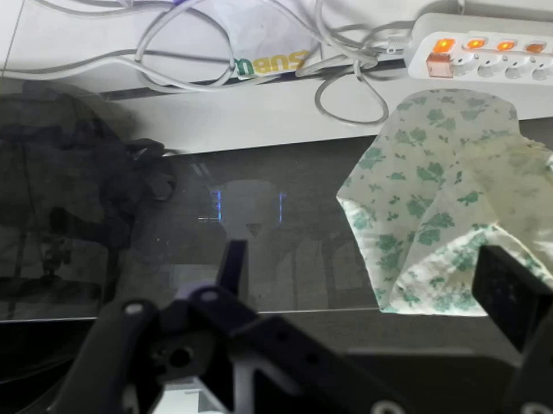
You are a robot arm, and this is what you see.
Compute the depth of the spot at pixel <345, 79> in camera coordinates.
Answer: 63 centimetres
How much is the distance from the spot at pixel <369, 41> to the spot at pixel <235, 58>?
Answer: 18 centimetres
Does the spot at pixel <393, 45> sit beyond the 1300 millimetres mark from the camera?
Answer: No
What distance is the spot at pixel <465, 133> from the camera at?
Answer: 36 centimetres
